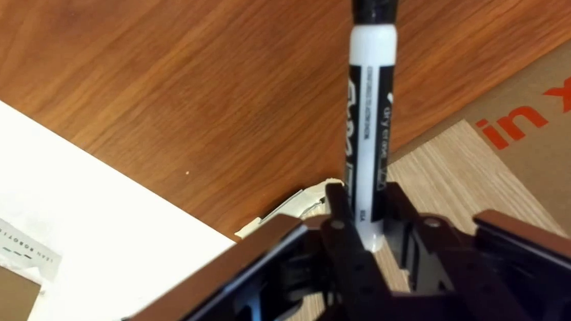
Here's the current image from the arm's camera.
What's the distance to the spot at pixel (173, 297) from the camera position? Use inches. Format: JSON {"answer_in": 3.7}
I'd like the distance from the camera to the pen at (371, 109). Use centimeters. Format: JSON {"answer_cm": 13.5}
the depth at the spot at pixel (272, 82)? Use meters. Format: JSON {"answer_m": 0.235}
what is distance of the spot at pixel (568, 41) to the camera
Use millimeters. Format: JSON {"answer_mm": 234}
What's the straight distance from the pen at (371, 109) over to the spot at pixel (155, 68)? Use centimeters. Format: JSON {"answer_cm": 14.3}
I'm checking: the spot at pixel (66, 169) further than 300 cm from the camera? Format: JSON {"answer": false}
